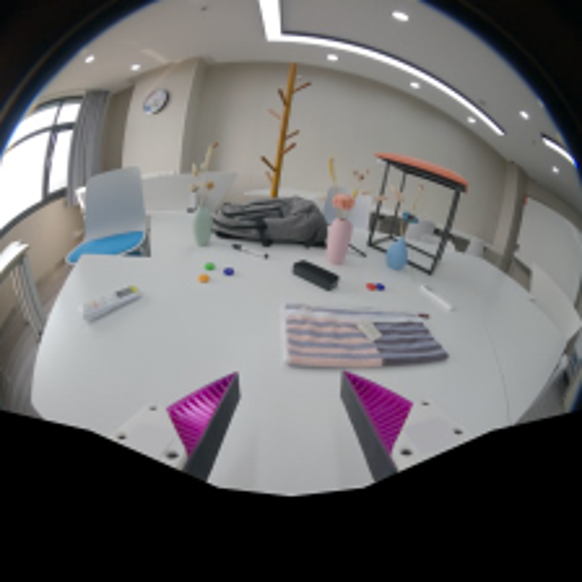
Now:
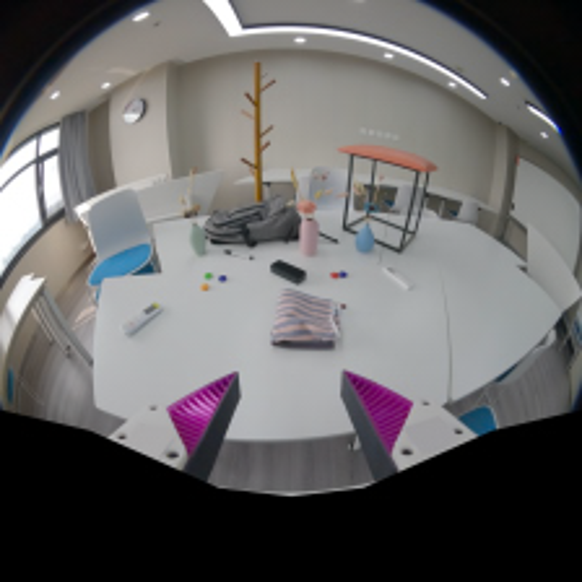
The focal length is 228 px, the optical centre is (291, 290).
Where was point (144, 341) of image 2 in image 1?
[106, 332]
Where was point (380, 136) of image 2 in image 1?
hidden
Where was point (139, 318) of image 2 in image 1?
[107, 300]
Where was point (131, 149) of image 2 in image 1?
[144, 140]
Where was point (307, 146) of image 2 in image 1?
[322, 169]
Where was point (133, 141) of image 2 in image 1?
[148, 133]
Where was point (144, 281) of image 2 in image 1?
[127, 263]
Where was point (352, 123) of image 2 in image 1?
[370, 150]
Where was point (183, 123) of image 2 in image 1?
[201, 124]
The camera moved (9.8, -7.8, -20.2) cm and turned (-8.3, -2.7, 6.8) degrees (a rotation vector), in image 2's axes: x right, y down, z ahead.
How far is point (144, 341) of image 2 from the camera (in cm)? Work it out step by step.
Match in image 1: (106, 332)
Lens distortion: too large to triangulate
Depth by eye ≈ 56.3 cm
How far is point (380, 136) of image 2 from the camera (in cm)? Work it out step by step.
Match in image 1: hidden, so can't triangulate
Depth by eye ≈ 233.3 cm
